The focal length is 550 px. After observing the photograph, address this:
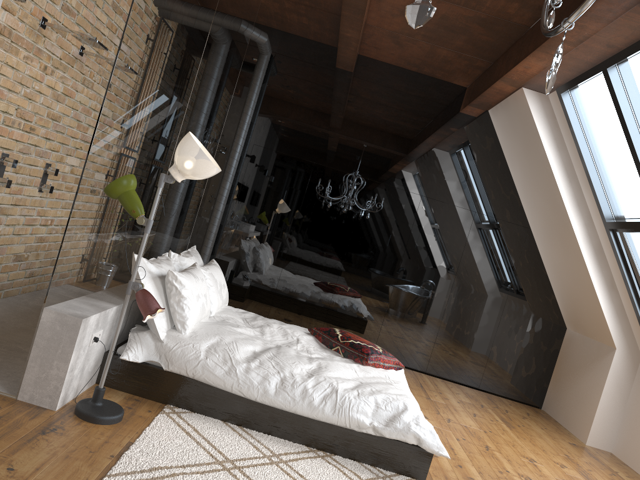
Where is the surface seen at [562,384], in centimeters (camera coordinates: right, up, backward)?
(275, -164, -629)

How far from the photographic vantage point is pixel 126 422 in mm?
2956

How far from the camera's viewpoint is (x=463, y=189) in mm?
6524

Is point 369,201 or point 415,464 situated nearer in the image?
point 415,464

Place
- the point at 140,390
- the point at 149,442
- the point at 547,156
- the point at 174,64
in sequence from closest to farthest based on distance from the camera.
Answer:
the point at 149,442 → the point at 140,390 → the point at 174,64 → the point at 547,156

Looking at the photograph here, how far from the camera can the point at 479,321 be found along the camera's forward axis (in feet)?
21.5

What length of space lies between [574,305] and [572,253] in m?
0.77

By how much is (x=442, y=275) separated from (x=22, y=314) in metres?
4.38

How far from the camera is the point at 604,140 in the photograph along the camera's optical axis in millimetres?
4853

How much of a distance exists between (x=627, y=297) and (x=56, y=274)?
4.99m

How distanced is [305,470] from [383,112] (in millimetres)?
4524

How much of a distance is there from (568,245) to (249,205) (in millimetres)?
3521

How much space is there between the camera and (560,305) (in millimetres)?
6513

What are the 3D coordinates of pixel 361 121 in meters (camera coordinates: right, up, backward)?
(0.49, 1.39, -6.50)

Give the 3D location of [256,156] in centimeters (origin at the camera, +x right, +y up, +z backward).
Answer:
(-75, 98, -651)

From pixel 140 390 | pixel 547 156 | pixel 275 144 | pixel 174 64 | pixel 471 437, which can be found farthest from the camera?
pixel 275 144

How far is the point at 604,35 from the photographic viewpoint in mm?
3920

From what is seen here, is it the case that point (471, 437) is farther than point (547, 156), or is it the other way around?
point (547, 156)

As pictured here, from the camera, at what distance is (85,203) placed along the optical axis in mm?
2942

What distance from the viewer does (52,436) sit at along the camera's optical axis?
2590 millimetres

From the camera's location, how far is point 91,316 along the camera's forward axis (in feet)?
9.66

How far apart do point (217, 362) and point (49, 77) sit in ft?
8.42
